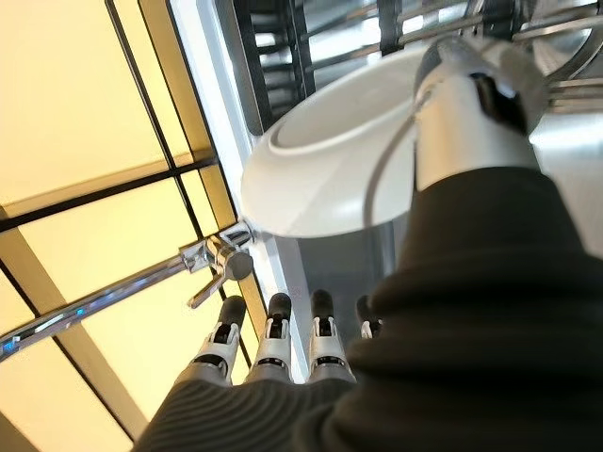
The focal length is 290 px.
From the look of it, the spot at x=312, y=243 is 46 cm from the camera.
The spot at x=302, y=172 appears at a camera distance of 16 cm.
A string stretched from the spot at x=318, y=242 to the spot at x=312, y=243 would measure 1 cm.
From the viewpoint of this photo, the spot at x=318, y=242 is 46 cm away.
